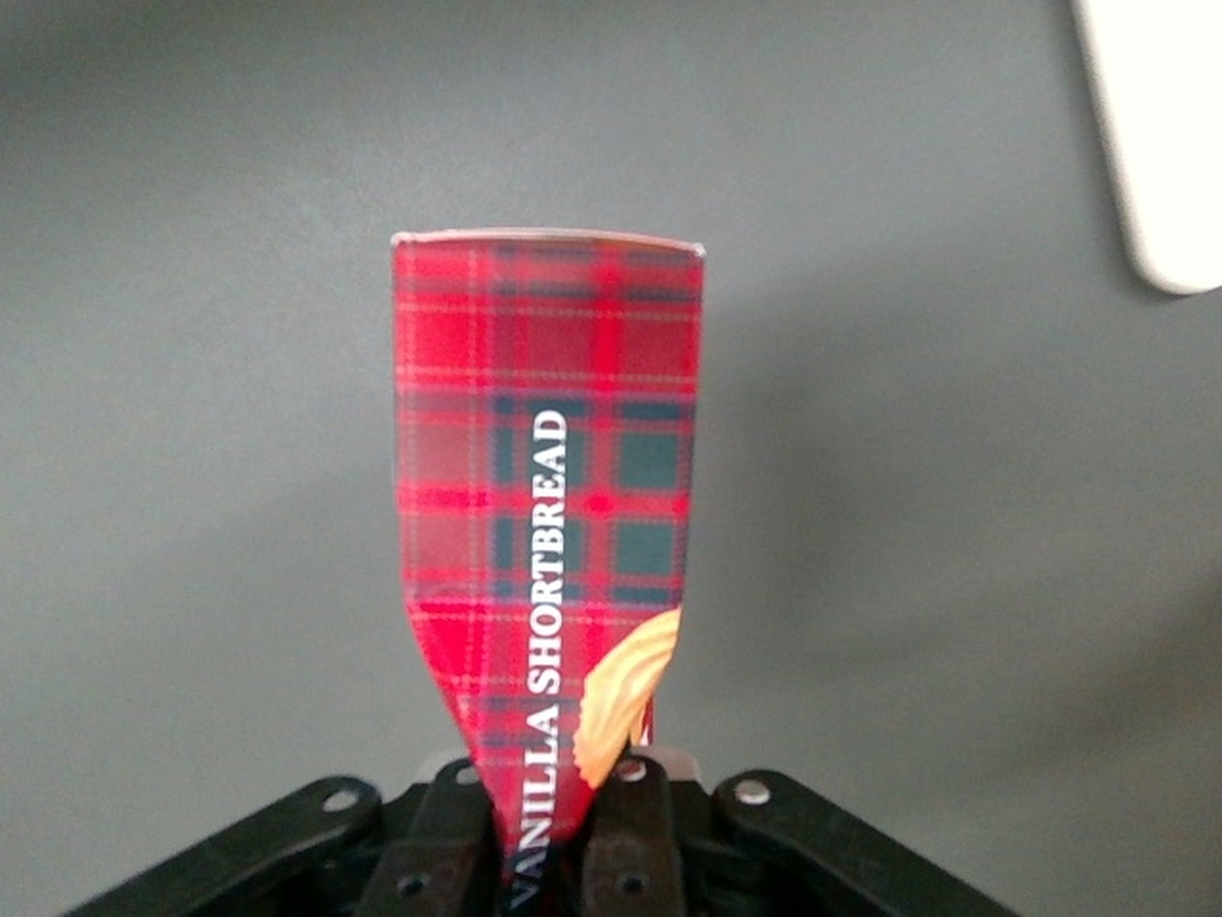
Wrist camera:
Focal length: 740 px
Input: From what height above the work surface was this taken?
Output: Roughly 39.5 centimeters.
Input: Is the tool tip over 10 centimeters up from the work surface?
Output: Yes.
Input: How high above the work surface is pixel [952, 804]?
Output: Roughly 0.0 centimeters.
